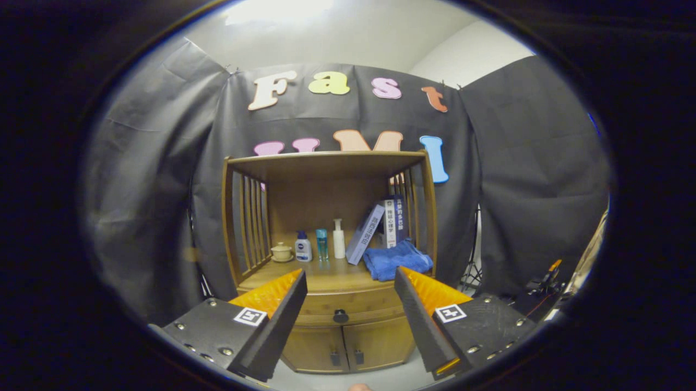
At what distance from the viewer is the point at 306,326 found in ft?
1.11

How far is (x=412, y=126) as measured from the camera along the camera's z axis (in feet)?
3.00

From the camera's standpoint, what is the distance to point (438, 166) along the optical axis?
34.98 inches

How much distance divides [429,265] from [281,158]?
501 millimetres

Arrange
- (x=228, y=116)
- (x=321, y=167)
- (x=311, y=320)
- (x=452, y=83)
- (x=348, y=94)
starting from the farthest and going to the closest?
(x=452, y=83), (x=348, y=94), (x=228, y=116), (x=321, y=167), (x=311, y=320)

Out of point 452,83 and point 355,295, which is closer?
point 355,295

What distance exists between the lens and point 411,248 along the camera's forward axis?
0.50m

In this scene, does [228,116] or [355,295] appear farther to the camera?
[228,116]

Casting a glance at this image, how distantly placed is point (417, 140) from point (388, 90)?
44.3 cm

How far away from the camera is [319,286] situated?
40.7 cm

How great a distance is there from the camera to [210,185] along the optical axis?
2.108 feet

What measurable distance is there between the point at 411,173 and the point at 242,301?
0.57 metres

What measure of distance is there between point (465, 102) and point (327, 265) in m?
1.63

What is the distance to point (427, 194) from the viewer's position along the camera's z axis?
1.484ft

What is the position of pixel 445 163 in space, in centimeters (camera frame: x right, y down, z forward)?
(56.5, -21.7, 91.6)

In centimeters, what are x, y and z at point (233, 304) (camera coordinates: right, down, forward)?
(-6.9, 7.2, 6.9)

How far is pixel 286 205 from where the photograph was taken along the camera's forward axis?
0.73 meters

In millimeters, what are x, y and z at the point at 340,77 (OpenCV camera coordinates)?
(-50, -856, 891)

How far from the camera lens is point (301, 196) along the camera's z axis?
0.75 m

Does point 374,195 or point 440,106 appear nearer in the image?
point 374,195

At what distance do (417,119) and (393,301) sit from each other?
1.06m

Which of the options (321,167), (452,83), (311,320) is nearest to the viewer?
(311,320)

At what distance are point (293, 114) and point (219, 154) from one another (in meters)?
0.44
